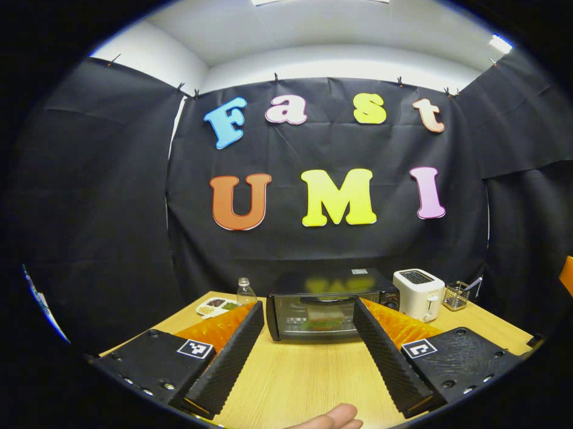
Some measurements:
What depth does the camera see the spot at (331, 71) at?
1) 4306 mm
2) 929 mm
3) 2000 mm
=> 2)
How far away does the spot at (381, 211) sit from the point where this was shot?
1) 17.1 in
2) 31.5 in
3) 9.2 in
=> 2)
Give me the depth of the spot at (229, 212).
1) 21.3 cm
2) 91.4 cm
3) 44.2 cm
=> 2)
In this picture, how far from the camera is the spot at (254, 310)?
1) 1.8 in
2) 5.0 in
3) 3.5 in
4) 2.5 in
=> 2)
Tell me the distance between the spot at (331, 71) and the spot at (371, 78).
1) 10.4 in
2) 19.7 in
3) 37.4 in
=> 1)
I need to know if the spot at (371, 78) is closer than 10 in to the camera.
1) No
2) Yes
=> 1)
